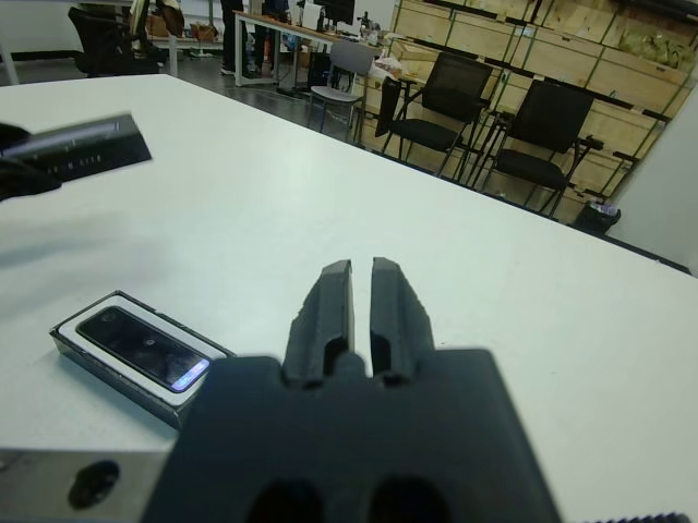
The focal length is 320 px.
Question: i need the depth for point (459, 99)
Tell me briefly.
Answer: The estimated depth of point (459, 99) from the camera is 219.1 centimetres.

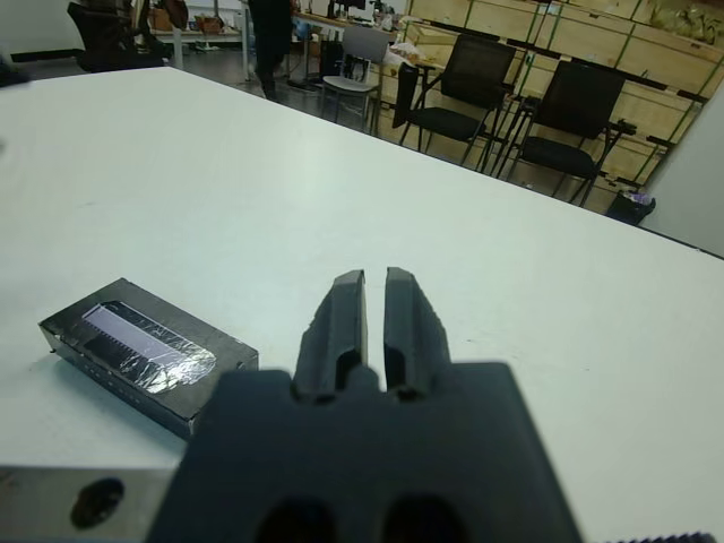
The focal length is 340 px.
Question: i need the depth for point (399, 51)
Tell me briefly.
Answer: The estimated depth of point (399, 51) from the camera is 232.3 centimetres.

